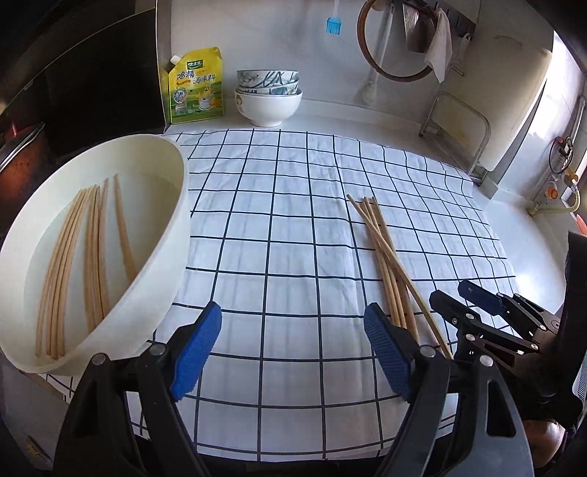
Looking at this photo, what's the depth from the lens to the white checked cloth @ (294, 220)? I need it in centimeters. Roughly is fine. About 25 centimeters.
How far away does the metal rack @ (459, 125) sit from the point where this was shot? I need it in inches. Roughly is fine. I'd say 15 inches.
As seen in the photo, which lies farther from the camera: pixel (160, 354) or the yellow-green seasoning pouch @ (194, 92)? The yellow-green seasoning pouch @ (194, 92) is more distant.
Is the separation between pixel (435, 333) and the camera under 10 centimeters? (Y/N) N
